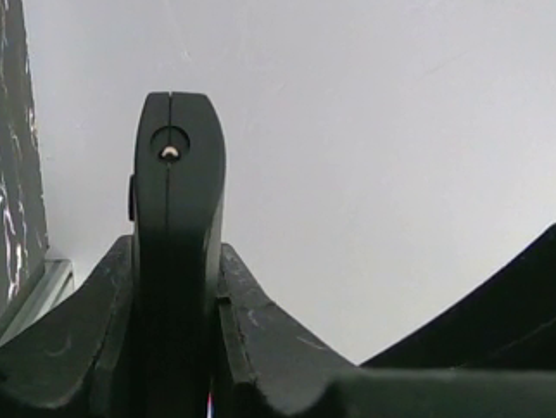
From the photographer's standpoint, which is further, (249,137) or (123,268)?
(249,137)

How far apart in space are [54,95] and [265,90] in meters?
0.219

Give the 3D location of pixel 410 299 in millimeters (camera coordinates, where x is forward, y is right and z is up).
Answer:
(788, 145, -100)

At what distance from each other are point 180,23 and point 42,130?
18.4cm

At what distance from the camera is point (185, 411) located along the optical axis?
4.22 inches

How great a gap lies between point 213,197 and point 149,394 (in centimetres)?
3.4

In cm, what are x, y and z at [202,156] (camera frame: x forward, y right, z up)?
(9.7, -1.1, 0.8)

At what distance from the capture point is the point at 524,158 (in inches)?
29.19

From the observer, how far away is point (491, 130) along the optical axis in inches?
28.71

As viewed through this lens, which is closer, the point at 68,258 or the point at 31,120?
the point at 31,120

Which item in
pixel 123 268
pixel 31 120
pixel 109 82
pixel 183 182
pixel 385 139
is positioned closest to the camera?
pixel 183 182

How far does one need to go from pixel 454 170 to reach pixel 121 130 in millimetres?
355

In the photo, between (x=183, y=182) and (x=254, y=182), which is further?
(x=254, y=182)

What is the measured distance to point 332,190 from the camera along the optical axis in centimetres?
73.8

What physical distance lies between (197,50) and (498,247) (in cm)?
39.0

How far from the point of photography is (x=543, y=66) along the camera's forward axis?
712 millimetres

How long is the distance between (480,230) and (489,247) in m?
0.024

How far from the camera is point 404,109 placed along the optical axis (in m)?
0.716

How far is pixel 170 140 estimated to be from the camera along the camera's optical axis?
0.098 meters

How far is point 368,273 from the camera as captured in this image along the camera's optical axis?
77.2cm

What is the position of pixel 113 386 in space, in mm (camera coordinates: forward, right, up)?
(80, -20, -21)

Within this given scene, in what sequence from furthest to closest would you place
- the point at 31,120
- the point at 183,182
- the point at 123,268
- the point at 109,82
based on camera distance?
the point at 109,82 → the point at 31,120 → the point at 123,268 → the point at 183,182

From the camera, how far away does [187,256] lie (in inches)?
3.68
